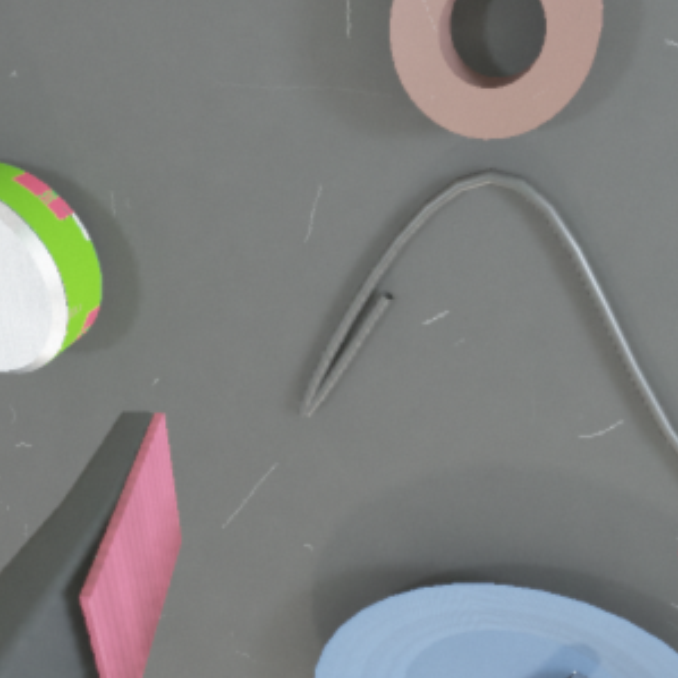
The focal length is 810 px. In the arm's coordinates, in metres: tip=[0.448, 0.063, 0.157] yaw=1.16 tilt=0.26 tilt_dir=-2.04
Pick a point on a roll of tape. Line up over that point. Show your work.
Roll of tape: pixel (481, 94)
Going straight down, the gripper lands at: (551, 137)
Offset right in the picture ≈ -0.022 m
Offset up in the picture ≈ 0.015 m
Picture right, in the arm's axes = (cos(yaw), sin(yaw)) = (cos(1.16), sin(1.16)) = (0.399, 0.917)
Picture up, in the arm's axes = (-sin(yaw), cos(yaw)) = (-0.917, 0.399)
Move = offset right * picture right + offset up * picture up = -0.022 * (0.399, 0.917) + 0.015 * (-0.917, 0.399) = (-0.023, -0.014) m
Target = tip + move = (0.448, 0.063) + (-0.023, -0.014) = (0.425, 0.049) m
Length of the move = sqrt((-0.023)^2 + (-0.014)^2) = 0.027 m
Lined up before the move (within 0.02 m)? 0.027 >= 0.02, so no
